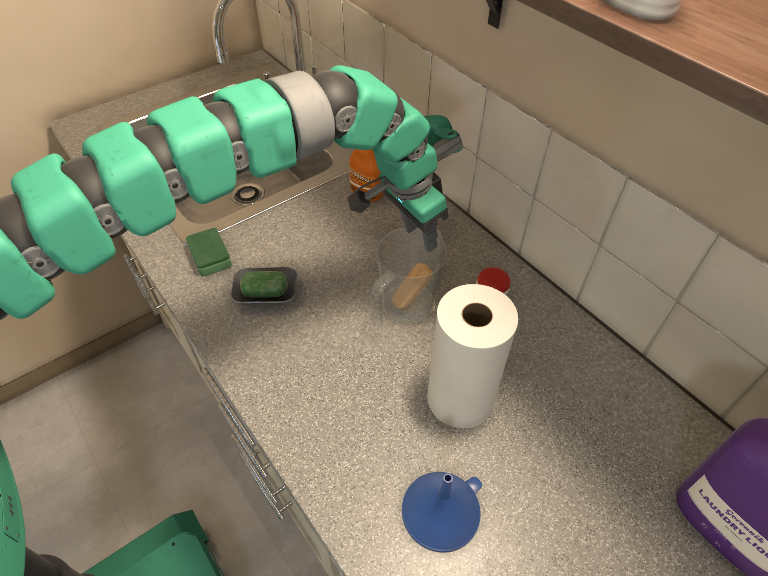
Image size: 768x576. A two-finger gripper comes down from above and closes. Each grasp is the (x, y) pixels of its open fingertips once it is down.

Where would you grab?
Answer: [[189, 262], [230, 248]]

